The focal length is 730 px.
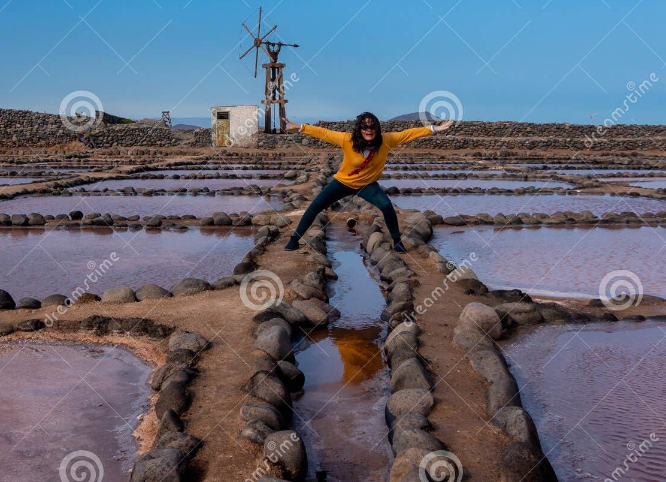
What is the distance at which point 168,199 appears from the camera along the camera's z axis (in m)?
17.5

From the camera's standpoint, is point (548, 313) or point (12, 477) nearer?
point (12, 477)

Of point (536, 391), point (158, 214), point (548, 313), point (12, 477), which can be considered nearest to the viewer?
point (12, 477)

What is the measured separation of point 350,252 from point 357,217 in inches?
115

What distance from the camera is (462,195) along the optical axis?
18797mm

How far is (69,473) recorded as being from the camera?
3.97 metres

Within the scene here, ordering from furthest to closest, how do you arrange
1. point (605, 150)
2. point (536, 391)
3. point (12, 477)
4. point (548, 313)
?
point (605, 150)
point (548, 313)
point (536, 391)
point (12, 477)

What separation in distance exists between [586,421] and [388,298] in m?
2.88

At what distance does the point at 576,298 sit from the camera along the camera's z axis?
24.7 ft

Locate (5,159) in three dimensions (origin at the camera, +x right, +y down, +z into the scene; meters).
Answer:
(-14.08, -3.52, 31.70)

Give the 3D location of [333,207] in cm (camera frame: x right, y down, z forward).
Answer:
(1, -66, 1426)

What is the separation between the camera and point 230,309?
6.56 m

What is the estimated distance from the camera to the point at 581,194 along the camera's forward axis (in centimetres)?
1901

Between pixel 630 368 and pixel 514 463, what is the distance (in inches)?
93.4

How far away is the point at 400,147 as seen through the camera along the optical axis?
41781 millimetres

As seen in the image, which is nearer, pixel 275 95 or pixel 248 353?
pixel 248 353

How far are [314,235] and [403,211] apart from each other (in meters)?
3.39

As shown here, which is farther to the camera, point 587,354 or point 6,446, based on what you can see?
point 587,354

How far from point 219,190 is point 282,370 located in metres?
14.0

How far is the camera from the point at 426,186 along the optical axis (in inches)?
806

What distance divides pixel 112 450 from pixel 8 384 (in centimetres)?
151

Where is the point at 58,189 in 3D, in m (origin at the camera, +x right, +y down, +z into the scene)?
(-7.00, -1.33, 18.82)

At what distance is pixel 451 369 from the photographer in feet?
16.9
